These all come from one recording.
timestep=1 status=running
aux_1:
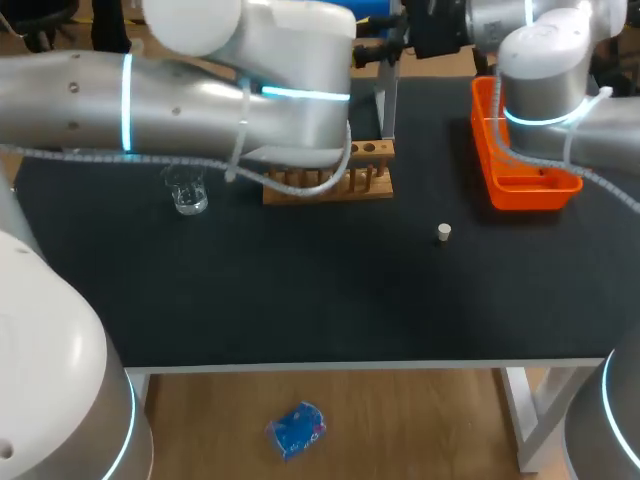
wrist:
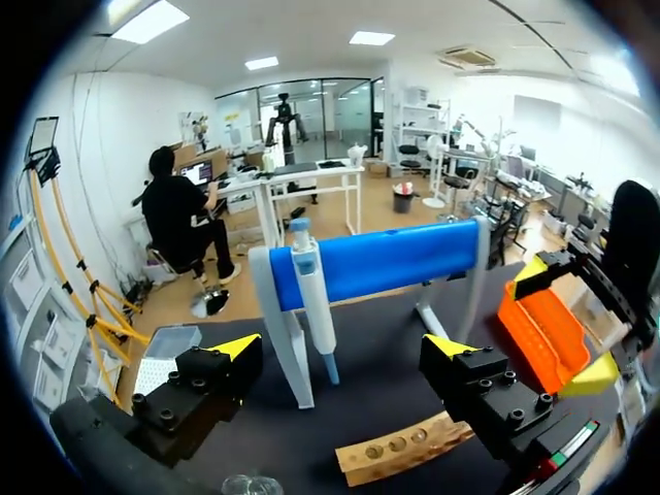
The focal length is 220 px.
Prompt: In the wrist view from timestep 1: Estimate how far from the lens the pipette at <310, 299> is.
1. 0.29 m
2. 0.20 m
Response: 2

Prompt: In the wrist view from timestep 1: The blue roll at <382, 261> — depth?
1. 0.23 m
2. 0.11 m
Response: 1

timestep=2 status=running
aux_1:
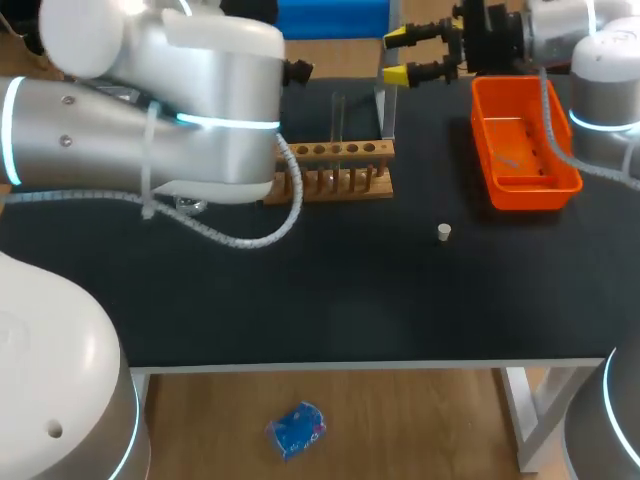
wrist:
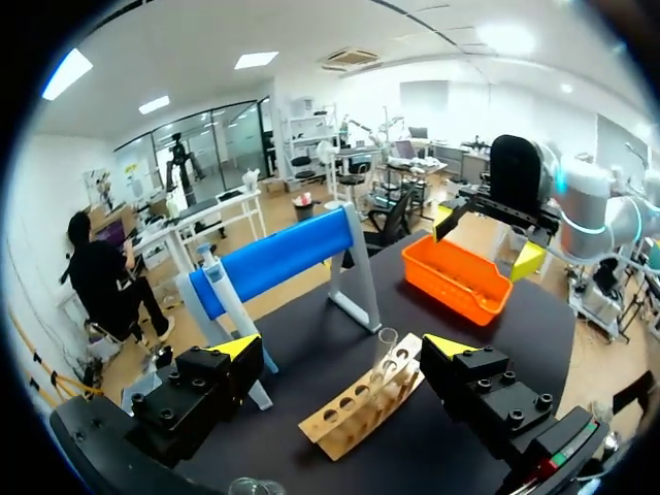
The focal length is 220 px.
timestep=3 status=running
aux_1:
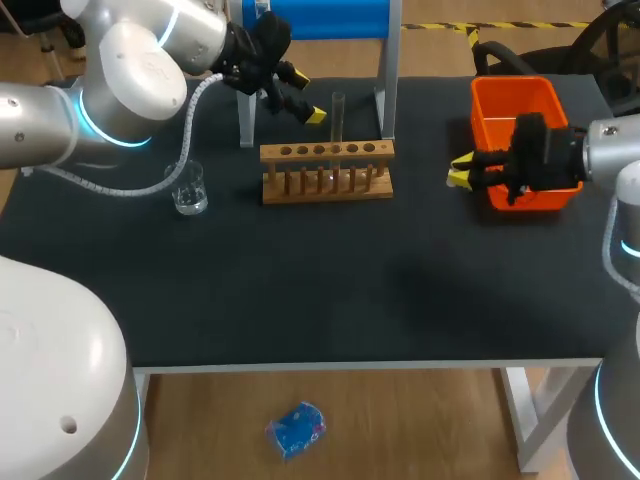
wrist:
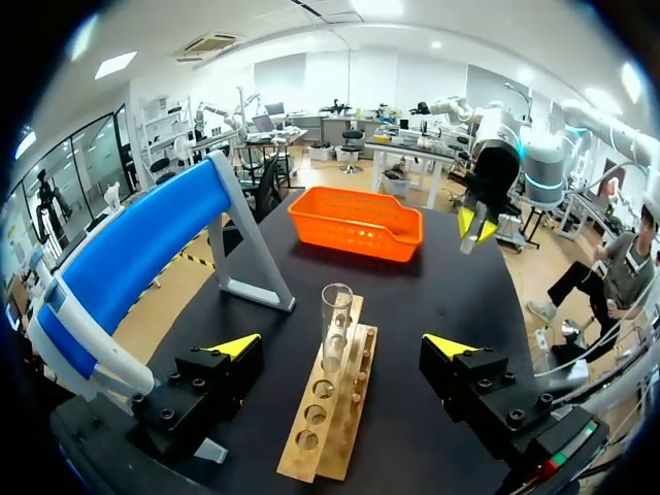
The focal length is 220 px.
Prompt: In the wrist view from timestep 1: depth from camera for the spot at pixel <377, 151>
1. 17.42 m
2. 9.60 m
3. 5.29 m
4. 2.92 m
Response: 3

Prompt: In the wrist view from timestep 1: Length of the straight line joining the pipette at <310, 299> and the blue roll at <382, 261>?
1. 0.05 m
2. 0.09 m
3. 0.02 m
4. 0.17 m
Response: 2

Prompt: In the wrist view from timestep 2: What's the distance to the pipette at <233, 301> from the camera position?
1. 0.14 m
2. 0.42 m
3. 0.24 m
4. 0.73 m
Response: 3

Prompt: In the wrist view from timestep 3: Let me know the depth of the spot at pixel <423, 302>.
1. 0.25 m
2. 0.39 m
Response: 2

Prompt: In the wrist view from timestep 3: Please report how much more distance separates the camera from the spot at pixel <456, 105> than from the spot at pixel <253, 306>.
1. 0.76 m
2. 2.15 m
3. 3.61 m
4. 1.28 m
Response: 1

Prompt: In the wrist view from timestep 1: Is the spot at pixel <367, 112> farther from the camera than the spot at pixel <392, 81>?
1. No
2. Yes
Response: 2

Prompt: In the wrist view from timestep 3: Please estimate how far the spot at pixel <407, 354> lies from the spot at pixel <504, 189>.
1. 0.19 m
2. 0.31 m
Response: 2

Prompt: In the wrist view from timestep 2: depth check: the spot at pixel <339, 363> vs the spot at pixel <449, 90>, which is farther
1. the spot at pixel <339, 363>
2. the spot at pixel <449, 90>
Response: 2

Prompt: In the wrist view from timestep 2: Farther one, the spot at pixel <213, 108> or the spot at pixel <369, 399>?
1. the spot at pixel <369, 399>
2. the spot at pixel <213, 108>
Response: 2

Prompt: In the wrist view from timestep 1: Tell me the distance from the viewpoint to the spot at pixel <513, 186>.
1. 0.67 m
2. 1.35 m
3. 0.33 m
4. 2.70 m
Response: 2

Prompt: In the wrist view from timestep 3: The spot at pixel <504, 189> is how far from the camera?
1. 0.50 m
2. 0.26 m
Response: 2

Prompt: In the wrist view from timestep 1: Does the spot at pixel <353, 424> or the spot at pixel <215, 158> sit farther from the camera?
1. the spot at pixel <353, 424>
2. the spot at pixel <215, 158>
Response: 2

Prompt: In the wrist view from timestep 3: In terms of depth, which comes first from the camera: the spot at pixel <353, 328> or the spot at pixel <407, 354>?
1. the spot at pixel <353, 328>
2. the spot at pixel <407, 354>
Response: 1

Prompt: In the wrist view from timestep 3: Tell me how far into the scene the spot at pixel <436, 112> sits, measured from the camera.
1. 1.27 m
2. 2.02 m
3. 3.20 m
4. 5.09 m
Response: 1

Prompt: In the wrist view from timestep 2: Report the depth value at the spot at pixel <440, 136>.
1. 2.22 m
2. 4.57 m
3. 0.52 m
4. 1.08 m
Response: 2

